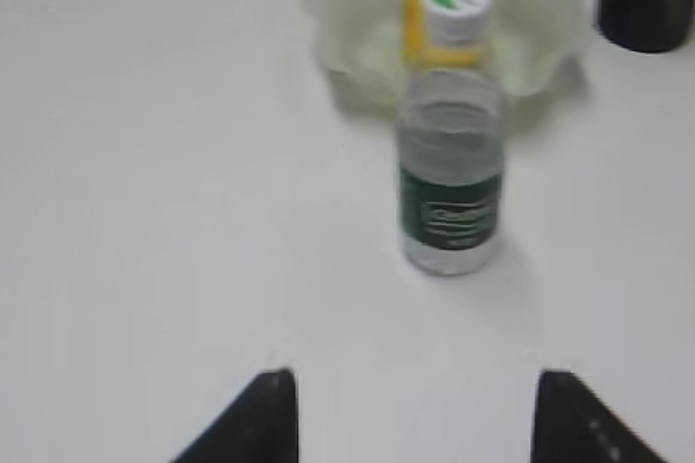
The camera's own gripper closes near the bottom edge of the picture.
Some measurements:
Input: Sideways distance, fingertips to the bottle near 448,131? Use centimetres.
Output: Roughly 2.1 cm to the right.
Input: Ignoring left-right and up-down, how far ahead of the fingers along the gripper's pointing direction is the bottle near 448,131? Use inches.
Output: 10.4 in.
